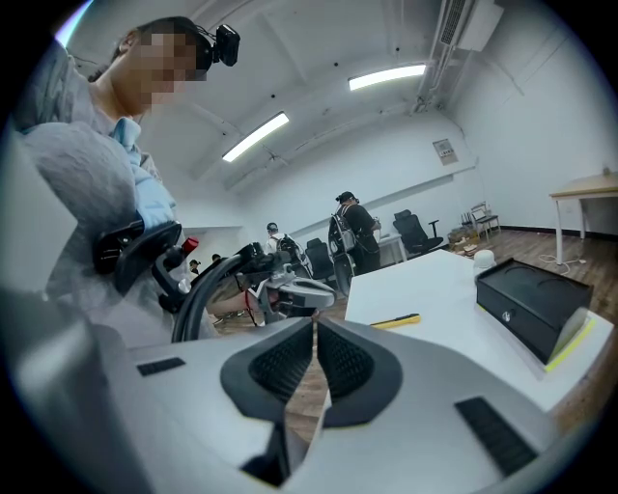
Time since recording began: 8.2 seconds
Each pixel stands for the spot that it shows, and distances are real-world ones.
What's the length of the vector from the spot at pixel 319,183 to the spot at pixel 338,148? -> 0.87 metres
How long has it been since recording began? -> It has been 8.2 seconds since recording began.
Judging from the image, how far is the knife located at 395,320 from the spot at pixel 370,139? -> 3.35 metres
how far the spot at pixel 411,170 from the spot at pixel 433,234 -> 1.37 metres
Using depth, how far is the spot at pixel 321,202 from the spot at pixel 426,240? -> 2.15 metres
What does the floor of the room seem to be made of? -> The floor seems to be made of wood or wood-look planks.
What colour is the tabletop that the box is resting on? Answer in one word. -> White
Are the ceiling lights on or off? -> The ceiling lights are on.
